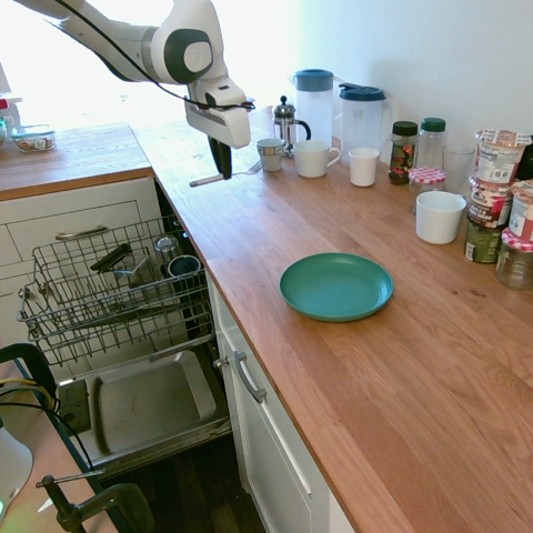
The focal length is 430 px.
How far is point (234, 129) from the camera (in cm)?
81.7
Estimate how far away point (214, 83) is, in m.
0.807
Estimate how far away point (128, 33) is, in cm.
71.4
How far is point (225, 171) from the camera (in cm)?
94.4
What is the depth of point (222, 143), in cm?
89.2
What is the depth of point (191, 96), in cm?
82.7
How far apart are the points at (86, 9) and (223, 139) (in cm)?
29.7
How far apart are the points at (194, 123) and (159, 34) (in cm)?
24.7
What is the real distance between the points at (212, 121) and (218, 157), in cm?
8.8
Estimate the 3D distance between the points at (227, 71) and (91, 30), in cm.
23.4
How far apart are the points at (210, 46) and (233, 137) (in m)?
0.158
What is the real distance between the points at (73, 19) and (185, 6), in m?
0.181
